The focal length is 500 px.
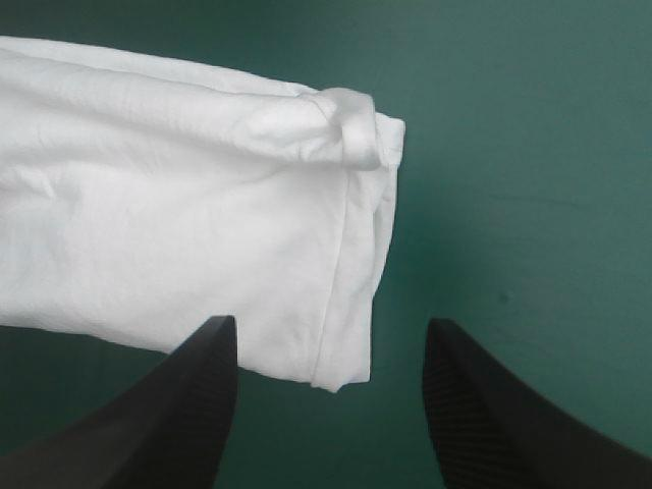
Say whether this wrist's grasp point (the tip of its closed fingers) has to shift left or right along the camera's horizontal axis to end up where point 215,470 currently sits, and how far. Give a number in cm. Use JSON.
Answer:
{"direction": "left", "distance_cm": 2.4}

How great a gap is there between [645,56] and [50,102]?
11.27 inches

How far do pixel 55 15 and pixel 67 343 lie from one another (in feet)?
0.567

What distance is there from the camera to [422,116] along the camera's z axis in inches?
9.28

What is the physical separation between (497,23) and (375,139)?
7.5 cm

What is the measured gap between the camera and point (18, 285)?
0.269 meters

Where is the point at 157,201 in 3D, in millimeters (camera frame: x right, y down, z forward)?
(-85, -10, 256)

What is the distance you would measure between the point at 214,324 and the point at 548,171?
0.576 ft

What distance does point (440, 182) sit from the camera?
23.5cm

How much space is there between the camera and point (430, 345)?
11.4 centimetres

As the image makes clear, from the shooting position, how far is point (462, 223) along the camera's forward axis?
0.234m

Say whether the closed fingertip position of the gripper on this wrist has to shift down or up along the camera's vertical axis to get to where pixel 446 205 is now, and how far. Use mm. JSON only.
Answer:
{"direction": "up", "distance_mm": 39}

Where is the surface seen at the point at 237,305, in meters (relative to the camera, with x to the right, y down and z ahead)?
(-0.042, 0.041, 0.246)

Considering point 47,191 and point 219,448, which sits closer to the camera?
point 219,448

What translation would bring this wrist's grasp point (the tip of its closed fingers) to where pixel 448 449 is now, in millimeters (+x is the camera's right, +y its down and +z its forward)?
(24, 14, -20)

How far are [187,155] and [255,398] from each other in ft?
0.415

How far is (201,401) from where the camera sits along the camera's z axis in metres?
0.092

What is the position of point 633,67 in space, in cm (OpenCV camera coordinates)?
(13.3, -6.6, 22.0)

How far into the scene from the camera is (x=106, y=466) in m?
0.063

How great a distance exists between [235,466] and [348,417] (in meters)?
0.064

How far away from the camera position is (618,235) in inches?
8.74

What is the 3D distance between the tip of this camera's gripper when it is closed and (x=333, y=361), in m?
0.121

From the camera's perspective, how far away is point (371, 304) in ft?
0.787

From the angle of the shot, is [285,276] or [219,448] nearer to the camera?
[219,448]

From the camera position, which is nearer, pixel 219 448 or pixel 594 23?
pixel 219 448
